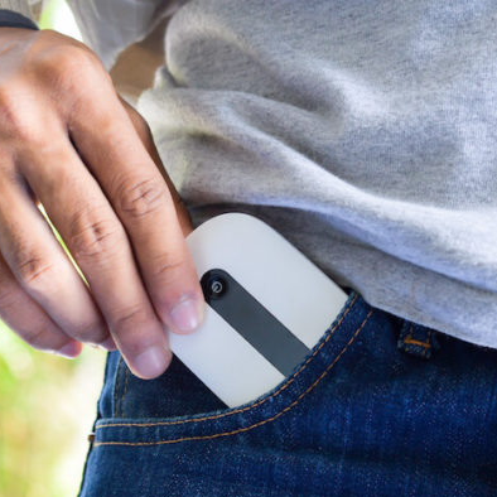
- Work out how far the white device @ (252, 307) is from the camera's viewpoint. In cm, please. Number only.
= 42.9
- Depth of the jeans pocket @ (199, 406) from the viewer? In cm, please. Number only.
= 43.0
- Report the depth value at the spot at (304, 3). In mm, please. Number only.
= 426
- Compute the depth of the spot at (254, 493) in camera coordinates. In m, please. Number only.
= 0.409
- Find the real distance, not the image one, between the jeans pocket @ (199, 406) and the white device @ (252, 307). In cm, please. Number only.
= 4.5
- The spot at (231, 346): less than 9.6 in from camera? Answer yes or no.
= No.
